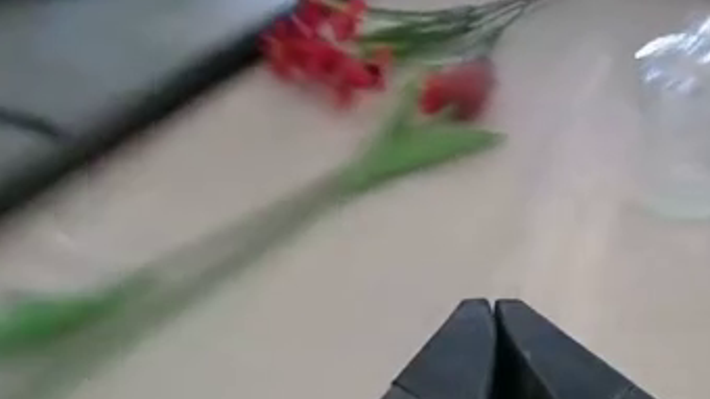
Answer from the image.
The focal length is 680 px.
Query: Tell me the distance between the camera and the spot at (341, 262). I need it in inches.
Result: The depth is 13.3 inches.
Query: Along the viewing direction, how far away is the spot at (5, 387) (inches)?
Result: It's 11.4 inches away.
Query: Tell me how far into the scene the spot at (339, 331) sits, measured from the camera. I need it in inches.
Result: Roughly 11.8 inches.
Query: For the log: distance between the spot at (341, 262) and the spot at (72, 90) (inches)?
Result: ~92.6 inches
